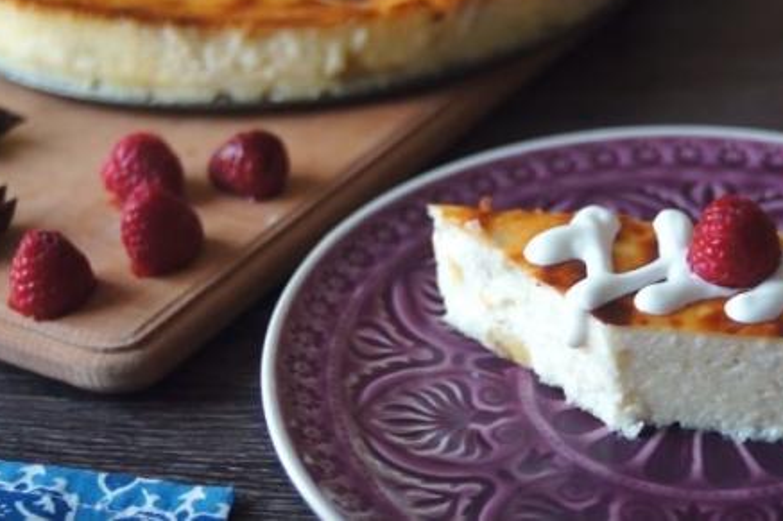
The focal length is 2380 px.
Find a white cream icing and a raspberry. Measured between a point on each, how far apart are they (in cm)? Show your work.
White cream icing: at (688, 285), depth ≈ 51.0 cm
Raspberry: at (733, 244), depth ≈ 50.8 cm
Gap across the image ≈ 1.3 cm
Depth gap = 51.0 - 50.8 = 0.2 cm
Straight-line distance = √(gap across the image² + depth gap²) = √(1.3² + 0.2²) = 1.3 cm
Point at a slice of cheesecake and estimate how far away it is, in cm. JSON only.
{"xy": [685, 335], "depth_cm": 50.3}
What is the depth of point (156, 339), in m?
0.548
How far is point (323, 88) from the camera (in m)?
0.651
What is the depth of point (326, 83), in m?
0.650
